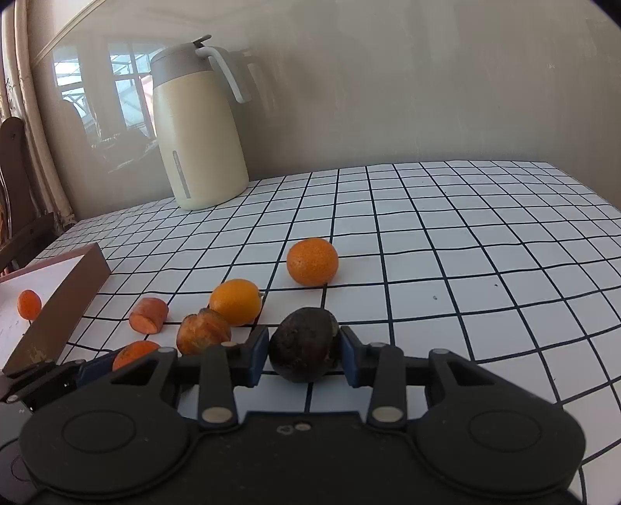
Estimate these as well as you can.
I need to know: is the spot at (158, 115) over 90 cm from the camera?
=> No.
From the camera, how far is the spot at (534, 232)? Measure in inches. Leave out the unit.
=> 8.8
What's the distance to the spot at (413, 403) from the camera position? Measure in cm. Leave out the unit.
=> 12.0
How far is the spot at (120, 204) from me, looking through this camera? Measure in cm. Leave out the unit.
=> 62.3
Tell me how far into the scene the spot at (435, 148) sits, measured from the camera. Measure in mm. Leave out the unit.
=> 453
